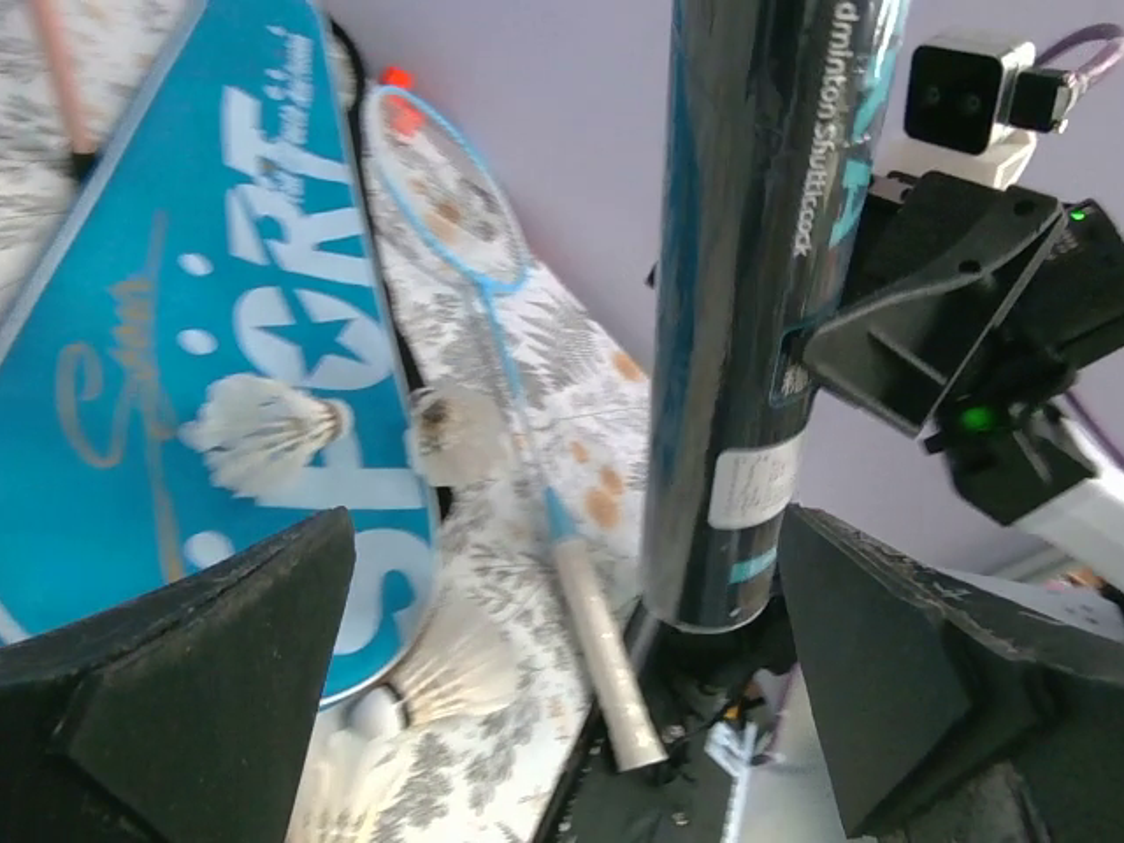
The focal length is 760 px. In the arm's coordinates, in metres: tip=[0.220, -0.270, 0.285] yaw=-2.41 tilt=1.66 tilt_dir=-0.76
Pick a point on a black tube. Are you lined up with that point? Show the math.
Black tube: pixel (782, 62)
Spot straight below the gripper: below the picture
Gap right in the picture ~ 0.009 m
Gap up in the picture ~ 0.112 m
Picture right, in the arm's axes = (cos(yaw), sin(yaw)) = (cos(-2.41), sin(-2.41)) = (-0.744, -0.668)
Picture up, in the arm's axes = (-sin(yaw), cos(yaw)) = (0.668, -0.744)
Move = gap right * picture right + gap up * picture up = 0.009 * (-0.744, -0.668) + 0.112 * (0.668, -0.744) = (0.068, -0.089) m
Target = tip + move = (0.220, -0.270) + (0.068, -0.089) = (0.288, -0.359) m
Length of the move = sqrt(0.068**2 + (-0.089)**2) = 0.112 m
Lined up (within 0.02 m)? 0.112 >= 0.02, so no
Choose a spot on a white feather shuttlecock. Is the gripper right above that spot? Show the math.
White feather shuttlecock: pixel (450, 680)
Spot straight below the gripper: below the picture
Gap right in the picture ~ 0.111 m
Gap up in the picture ~ 0.102 m
Picture right, in the arm's axes = (cos(yaw), sin(yaw)) = (cos(-2.41), sin(-2.41)) = (-0.744, -0.668)
Picture up, in the arm's axes = (-sin(yaw), cos(yaw)) = (0.668, -0.744)
Move = gap right * picture right + gap up * picture up = 0.111 * (-0.744, -0.668) + 0.102 * (0.668, -0.744) = (-0.014, -0.150) m
Target = tip + move = (0.220, -0.270) + (-0.014, -0.150) = (0.206, -0.420) m
Length of the move = sqrt((-0.014)**2 + (-0.150)**2) = 0.151 m
Lined up (within 0.02 m)? 0.151 >= 0.02, so no
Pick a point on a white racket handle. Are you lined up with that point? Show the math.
White racket handle: pixel (617, 685)
Spot straight below the gripper: below the picture
Gap right in the picture ~ 0.245 m
Gap up in the picture ~ 0.152 m
Picture right, in the arm's axes = (cos(yaw), sin(yaw)) = (cos(-2.41), sin(-2.41)) = (-0.744, -0.668)
Picture up, in the arm's axes = (-sin(yaw), cos(yaw)) = (0.668, -0.744)
Move = gap right * picture right + gap up * picture up = 0.245 * (-0.744, -0.668) + 0.152 * (0.668, -0.744) = (-0.081, -0.277) m
Target = tip + move = (0.220, -0.270) + (-0.081, -0.277) = (0.139, -0.547) m
Length of the move = sqrt((-0.081)**2 + (-0.277)**2) = 0.289 m
Lined up (within 0.02 m)? 0.289 >= 0.02, so no
